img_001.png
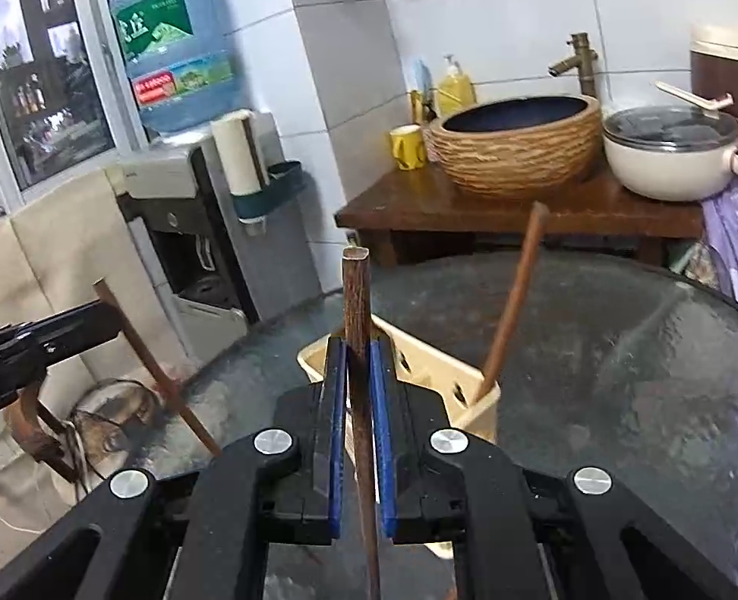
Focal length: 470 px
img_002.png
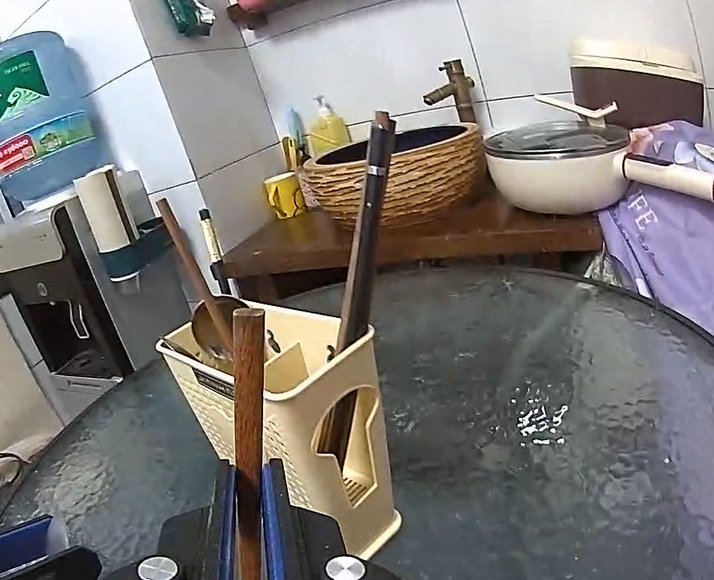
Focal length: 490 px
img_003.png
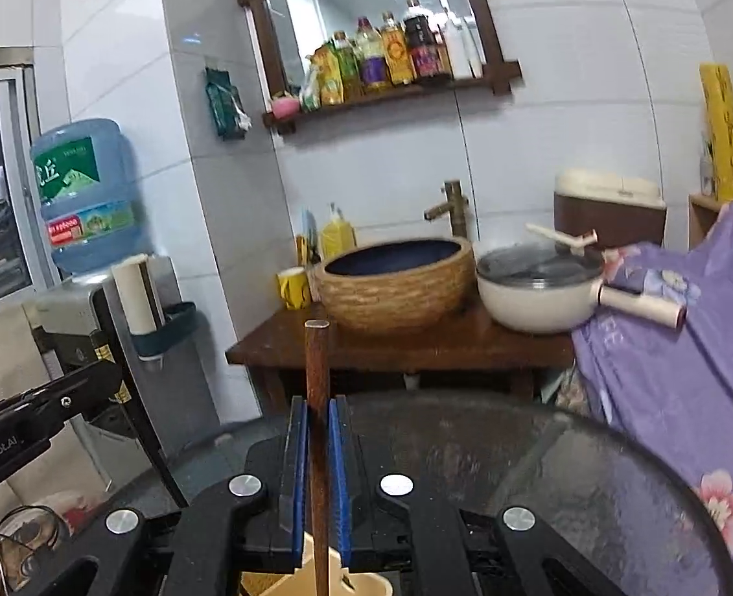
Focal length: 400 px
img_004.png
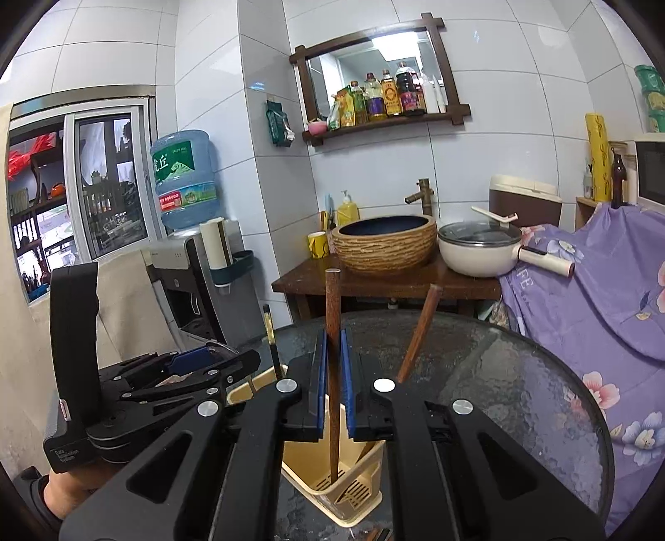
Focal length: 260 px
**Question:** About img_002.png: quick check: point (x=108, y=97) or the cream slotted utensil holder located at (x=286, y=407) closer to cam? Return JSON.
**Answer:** {"value": "cream slotted utensil holder located at (x=286, y=407)"}

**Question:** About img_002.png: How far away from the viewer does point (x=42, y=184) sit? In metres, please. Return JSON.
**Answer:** {"value_m": 0.92}

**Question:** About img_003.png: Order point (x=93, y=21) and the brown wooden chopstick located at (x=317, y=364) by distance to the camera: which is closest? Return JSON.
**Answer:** {"value": "brown wooden chopstick located at (x=317, y=364)"}

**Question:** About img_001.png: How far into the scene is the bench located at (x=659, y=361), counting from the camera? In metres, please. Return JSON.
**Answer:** {"value_m": 0.44}

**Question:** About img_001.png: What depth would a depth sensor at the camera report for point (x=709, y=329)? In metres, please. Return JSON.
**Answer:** {"value_m": 0.44}

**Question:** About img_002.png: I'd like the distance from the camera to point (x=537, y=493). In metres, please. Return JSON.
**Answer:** {"value_m": 0.32}

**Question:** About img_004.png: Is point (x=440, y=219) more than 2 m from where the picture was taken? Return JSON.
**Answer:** {"value": false}

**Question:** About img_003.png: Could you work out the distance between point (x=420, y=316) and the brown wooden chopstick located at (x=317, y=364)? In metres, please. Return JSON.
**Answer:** {"value_m": 0.72}

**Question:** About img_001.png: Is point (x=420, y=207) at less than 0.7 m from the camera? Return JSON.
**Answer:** {"value": false}

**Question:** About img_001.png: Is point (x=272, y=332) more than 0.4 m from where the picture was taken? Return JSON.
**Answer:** {"value": true}

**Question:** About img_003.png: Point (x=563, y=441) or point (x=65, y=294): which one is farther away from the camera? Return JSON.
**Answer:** {"value": "point (x=65, y=294)"}

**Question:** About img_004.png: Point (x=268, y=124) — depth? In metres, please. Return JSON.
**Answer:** {"value_m": 0.92}

